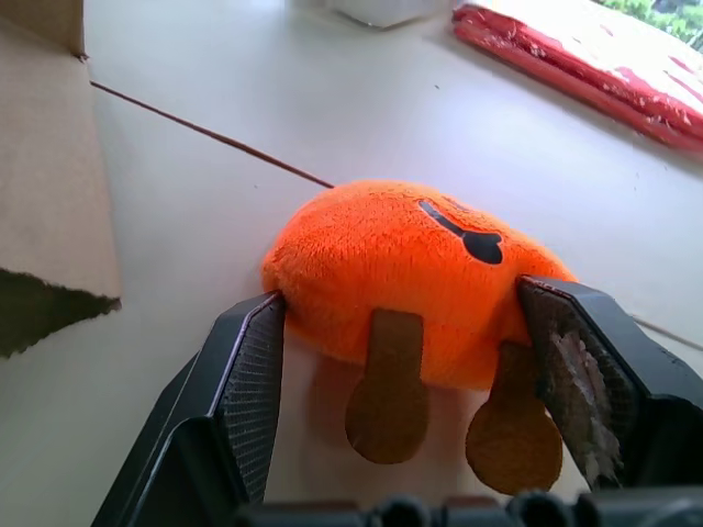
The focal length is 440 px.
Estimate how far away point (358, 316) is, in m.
0.097
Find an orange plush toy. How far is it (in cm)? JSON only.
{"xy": [393, 275], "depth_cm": 9.6}
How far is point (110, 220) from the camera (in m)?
0.123
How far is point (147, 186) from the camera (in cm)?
13.7
